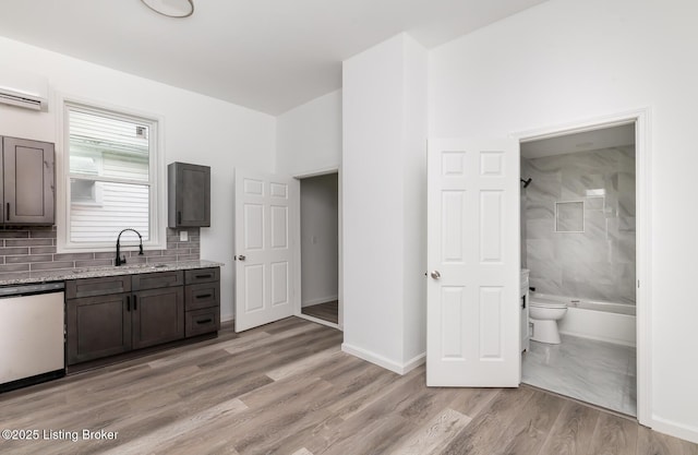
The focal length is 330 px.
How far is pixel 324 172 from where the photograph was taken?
446cm

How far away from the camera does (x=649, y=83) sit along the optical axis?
2.16 m

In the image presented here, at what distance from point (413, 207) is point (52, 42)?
3.71m

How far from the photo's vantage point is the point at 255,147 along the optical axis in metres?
4.96

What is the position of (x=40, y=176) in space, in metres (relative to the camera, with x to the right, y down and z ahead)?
(-2.76, -0.46, 2.96)

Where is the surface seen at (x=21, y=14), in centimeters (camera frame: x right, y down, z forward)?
(-267, -173, 269)

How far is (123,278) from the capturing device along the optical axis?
10.4 ft

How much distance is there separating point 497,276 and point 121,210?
4.04 m

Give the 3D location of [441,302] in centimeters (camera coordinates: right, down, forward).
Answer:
(77, 63, 276)

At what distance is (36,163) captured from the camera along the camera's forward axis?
2.94 m

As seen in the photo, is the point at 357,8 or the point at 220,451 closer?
the point at 220,451

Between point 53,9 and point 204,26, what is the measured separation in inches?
44.0

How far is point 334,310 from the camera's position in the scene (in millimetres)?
5184

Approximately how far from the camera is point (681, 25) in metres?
2.06

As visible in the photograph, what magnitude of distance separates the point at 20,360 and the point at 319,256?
3.78 meters

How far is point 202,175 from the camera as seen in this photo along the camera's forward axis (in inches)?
159

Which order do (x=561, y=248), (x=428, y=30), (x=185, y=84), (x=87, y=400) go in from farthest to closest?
(x=561, y=248), (x=185, y=84), (x=428, y=30), (x=87, y=400)

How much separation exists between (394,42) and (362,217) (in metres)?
1.65

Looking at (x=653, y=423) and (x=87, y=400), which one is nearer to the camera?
(x=653, y=423)

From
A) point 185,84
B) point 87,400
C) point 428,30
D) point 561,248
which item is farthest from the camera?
point 561,248

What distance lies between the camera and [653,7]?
2145 mm

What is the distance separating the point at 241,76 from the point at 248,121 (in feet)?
3.52

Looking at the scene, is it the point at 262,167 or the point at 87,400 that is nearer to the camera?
the point at 87,400
